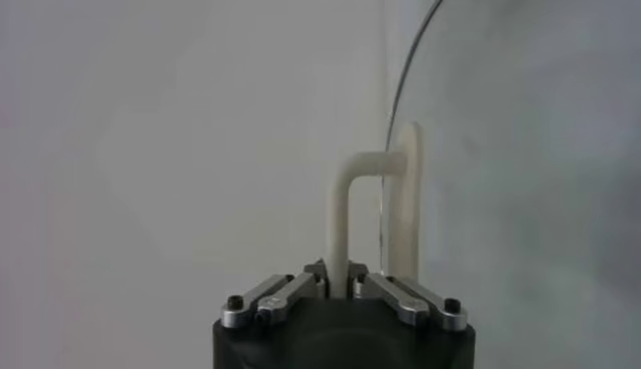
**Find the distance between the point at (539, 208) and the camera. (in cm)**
23.5 centimetres.

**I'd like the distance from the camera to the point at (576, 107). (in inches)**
7.9 inches.

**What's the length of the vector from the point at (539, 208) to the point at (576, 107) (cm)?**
7.2 centimetres.

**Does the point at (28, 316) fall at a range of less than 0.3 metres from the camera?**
Nope.

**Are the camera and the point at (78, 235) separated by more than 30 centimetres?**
Yep.

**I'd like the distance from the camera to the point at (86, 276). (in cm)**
54.8 centimetres.

